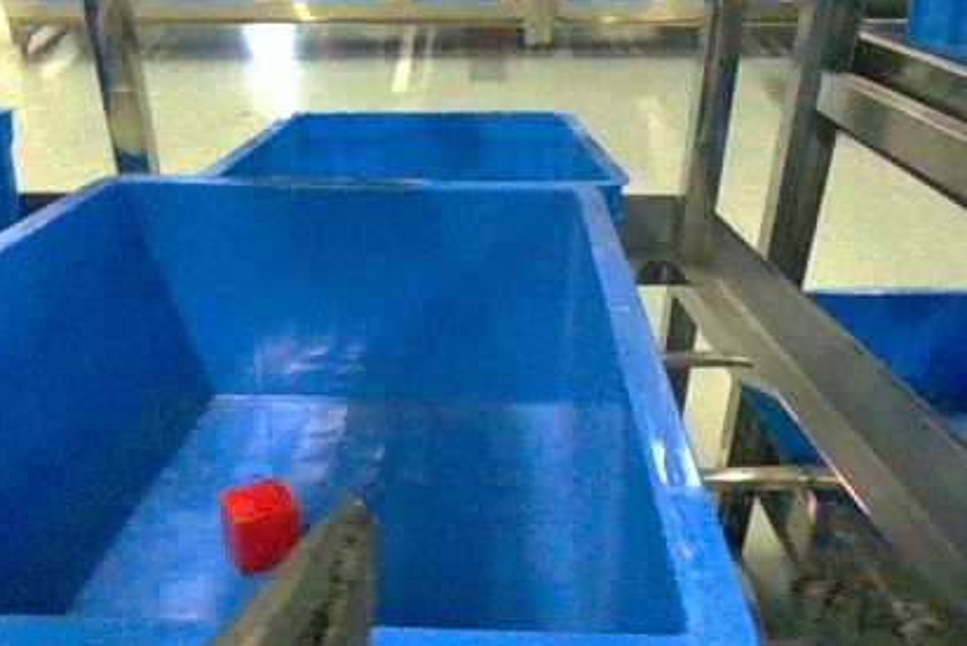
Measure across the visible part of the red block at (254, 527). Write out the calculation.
Physical size: about 4.3 cm
Opposite edges: (223, 535), (301, 516)
Size in the image = sqrt((301 - 223)^2 + (535 - 516)^2) = 80 px
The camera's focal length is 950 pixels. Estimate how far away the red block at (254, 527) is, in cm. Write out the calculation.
Distance = focal length * physical size / size in the image = 950 * 4.3 / 80 = 51.1 cm
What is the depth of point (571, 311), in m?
0.671
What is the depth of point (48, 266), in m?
0.559
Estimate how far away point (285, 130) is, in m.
0.974
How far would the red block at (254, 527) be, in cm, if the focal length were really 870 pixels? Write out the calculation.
Distance = focal length * physical size / size in the image = 870 * 4.3 / 80 = 46.8 cm
